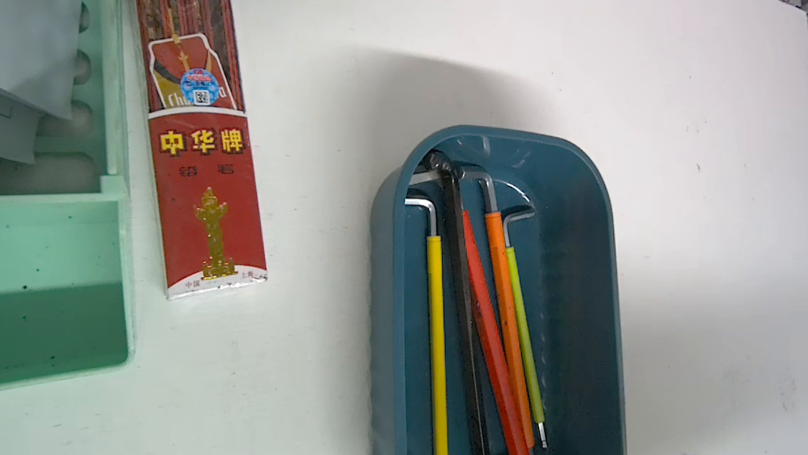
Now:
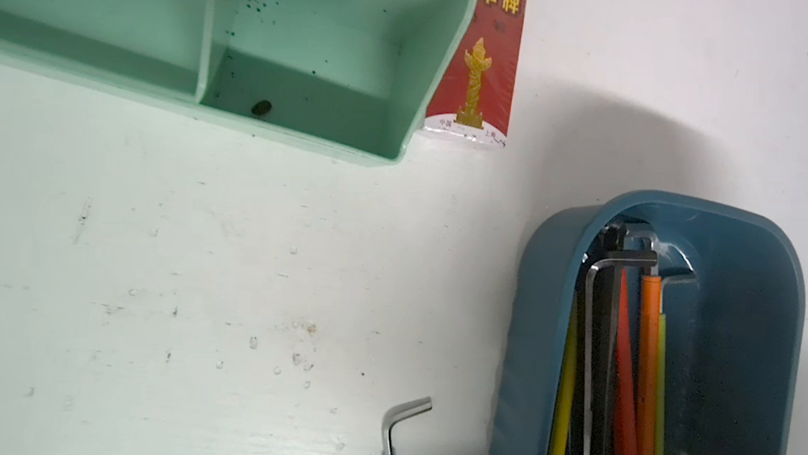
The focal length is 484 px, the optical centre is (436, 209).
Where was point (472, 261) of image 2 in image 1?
[273, 394]
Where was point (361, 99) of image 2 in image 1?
[91, 293]
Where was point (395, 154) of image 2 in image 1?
[124, 358]
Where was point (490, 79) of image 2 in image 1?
[231, 223]
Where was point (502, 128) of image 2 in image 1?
[260, 264]
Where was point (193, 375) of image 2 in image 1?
out of view
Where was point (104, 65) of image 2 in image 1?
out of view
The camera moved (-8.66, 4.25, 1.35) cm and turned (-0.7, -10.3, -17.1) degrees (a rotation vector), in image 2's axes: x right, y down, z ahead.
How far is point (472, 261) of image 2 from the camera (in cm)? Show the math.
Match in image 1: (273, 394)
Lens distortion: small, but non-square pixels can throw off triangulation
Depth by eye ~ 27.4 cm
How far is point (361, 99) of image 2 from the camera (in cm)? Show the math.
Match in image 1: (91, 293)
Lens distortion: small
Without the rotation = (91, 293) rotated by (0.7, 10.3, 17.1) degrees = (200, 197)
Disparity in x = 200 - 361 = -161 px
Pixels from centre = 200 - 436 = -236 px
Depth = (focal length * move right - pixels from centre * move ahead) / disparity = (484 * (-8.66) - (-236) * 1.35) / (-161) = (-4191.44 - (-318.6)) / (-161) = -3872.84 / (-161) = 24.1 cm
